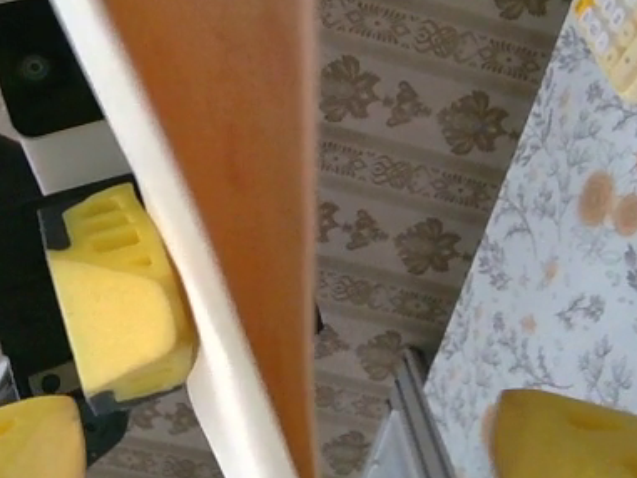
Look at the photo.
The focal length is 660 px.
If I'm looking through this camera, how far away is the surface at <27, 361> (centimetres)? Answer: Approx. 19.7 centimetres.
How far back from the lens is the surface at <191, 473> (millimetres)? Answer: Approx. 813 millimetres.
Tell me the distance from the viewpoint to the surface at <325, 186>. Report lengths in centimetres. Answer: Approx. 67.9 centimetres.
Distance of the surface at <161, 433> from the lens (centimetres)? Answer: Approx. 78.8 centimetres.
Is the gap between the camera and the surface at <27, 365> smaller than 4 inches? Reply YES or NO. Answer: NO.
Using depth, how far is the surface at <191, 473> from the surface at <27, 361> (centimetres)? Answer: Approx. 66.7 centimetres.
